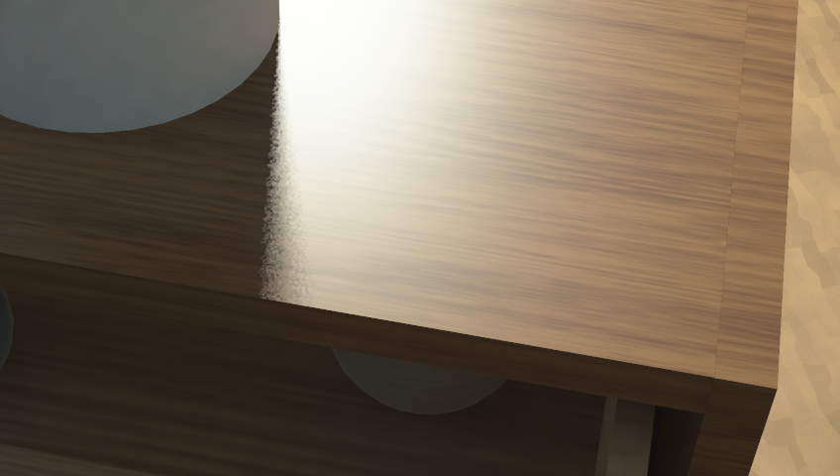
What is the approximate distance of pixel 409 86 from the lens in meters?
0.326

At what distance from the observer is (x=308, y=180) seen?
1.004 feet

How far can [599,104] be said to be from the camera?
12.74 inches

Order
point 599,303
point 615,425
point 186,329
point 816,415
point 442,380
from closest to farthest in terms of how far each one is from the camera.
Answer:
point 599,303
point 615,425
point 442,380
point 186,329
point 816,415

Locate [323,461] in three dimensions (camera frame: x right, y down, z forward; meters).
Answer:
(-0.026, 0.060, 0.403)

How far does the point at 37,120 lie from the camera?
0.313 m

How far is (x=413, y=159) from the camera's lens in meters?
0.311

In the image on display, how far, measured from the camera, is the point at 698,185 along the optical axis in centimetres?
30.8

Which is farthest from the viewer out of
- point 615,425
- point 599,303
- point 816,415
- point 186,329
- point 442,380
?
point 816,415

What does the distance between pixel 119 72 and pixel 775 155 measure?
137 mm

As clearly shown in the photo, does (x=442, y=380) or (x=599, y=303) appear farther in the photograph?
(x=442, y=380)

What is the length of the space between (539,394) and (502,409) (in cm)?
1.2

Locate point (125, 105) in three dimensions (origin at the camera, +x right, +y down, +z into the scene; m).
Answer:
(-0.061, -0.027, 0.310)

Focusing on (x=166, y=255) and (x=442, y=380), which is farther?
(x=442, y=380)

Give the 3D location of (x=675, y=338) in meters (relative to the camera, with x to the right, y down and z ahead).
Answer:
(0.048, 0.019, 0.281)

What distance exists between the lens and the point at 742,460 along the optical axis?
0.291 m

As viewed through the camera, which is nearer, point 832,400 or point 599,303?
point 599,303

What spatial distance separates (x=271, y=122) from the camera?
0.317 metres

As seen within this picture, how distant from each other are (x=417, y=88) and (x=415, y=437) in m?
0.120

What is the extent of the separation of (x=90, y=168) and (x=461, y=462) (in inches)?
5.72

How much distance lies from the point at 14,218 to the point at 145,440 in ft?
0.406

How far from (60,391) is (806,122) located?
57.6 centimetres

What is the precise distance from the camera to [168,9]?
0.973 ft
